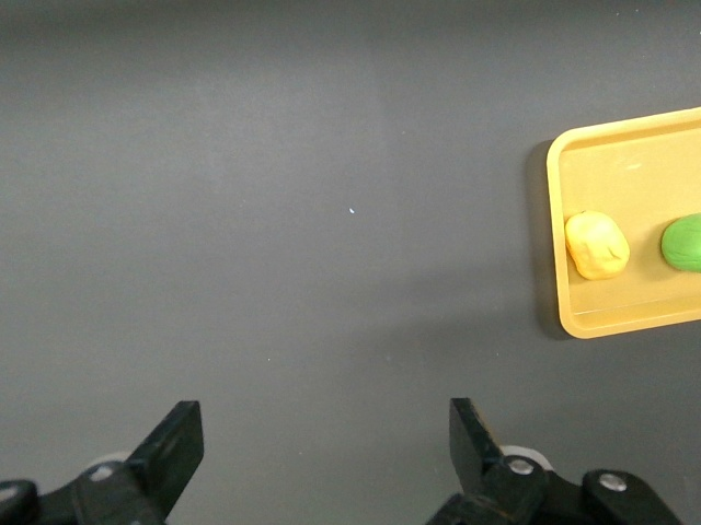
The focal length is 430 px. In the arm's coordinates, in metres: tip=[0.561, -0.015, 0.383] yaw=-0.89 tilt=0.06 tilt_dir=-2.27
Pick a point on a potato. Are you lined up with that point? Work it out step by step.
Potato: pixel (597, 245)
Going straight down, the gripper lands at: (342, 272)
Gap right in the image ≈ 0.299 m
Gap up in the image ≈ 0.033 m
Image right, in the arm's axes = (cos(yaw), sin(yaw)) = (cos(-0.89), sin(-0.89)) = (0.629, -0.777)
Image up, in the arm's axes = (-sin(yaw), cos(yaw)) = (0.777, 0.629)
Move = gap right × image right + gap up × image up = 0.299 × (0.629, -0.777) + 0.033 × (0.777, 0.629) = (0.214, -0.212) m
Target = tip + move = (0.561, -0.015) + (0.214, -0.212) = (0.775, -0.227) m
Distance to move = √(0.214² + (-0.212)²) = 0.301 m
Lined up (within 0.02 m)? 0.301 ≥ 0.02, so no
